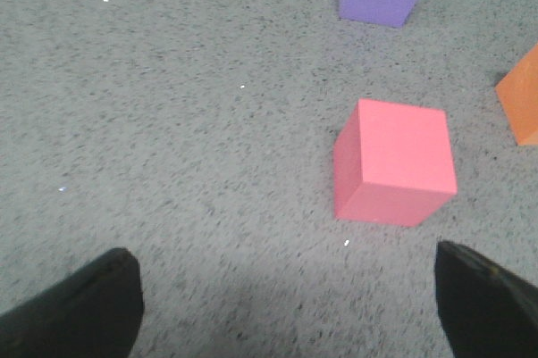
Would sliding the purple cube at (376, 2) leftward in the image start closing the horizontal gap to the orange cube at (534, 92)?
no
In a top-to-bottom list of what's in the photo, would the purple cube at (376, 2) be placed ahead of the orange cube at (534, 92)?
yes
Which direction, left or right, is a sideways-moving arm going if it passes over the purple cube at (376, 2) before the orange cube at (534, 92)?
right
